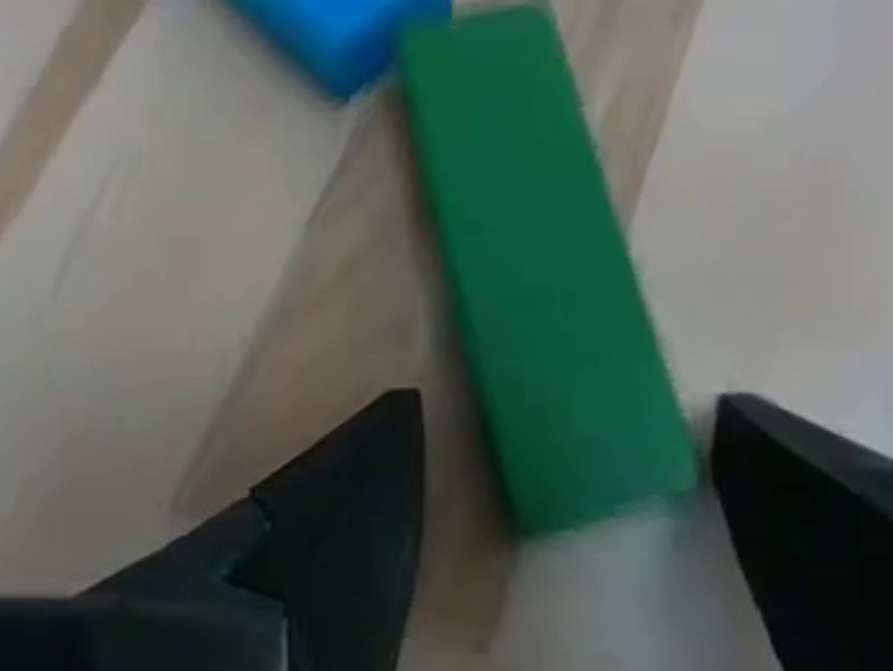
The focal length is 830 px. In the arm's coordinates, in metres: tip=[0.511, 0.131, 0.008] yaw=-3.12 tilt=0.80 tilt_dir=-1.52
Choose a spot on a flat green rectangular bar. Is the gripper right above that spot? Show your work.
Flat green rectangular bar: at (544, 294)
Going straight down, the gripper lands at: (590, 423)
Error right in the picture ≈ -0.007 m
Error up in the picture ≈ 0.014 m
Picture right, in the arm's axes = (cos(yaw), sin(yaw)) = (cos(-3.12), sin(-3.12)) = (-1.000, -0.022)
Picture up, in the arm's axes = (-sin(yaw), cos(yaw)) = (0.022, -1.000)
Move = error right · picture right + error up · picture up = -0.007 · (-1.000, -0.022) + 0.014 · (0.022, -1.000) = (0.007, -0.014) m
Goal = tip + move = (0.511, 0.131) + (0.007, -0.014) = (0.518, 0.117) m
Distance to move = √(0.007² + (-0.014)²) = 0.016 m
Lined up (within 0.02 m)? 0.016 < 0.02, so yes
